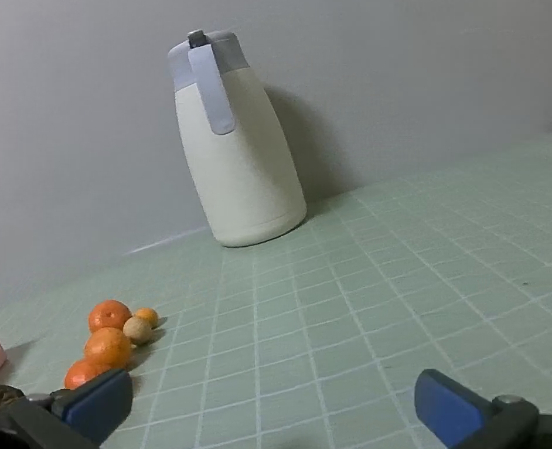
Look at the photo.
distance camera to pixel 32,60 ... 620 mm
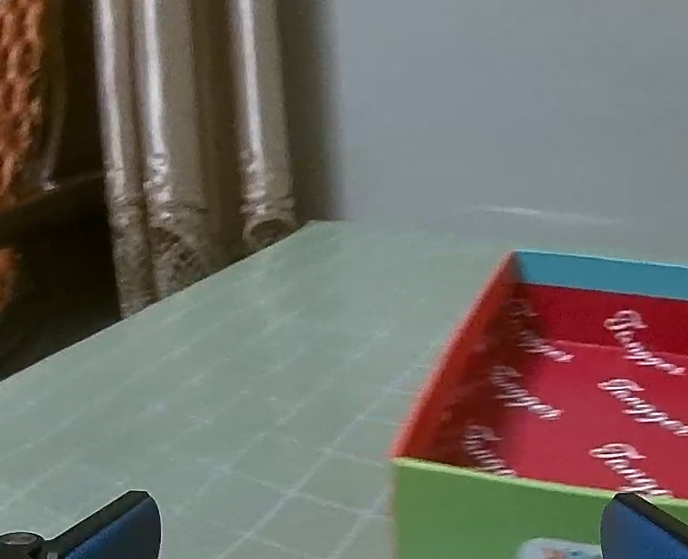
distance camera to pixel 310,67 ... 802 mm
